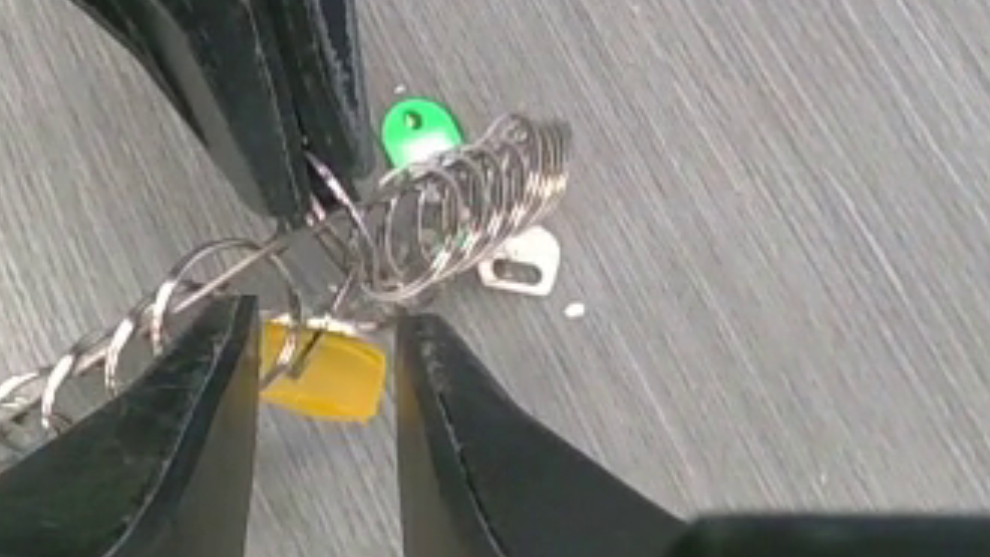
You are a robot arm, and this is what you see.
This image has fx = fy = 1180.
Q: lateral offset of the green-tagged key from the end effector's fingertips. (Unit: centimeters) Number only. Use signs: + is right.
2.4
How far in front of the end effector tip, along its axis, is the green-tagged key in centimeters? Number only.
14.9
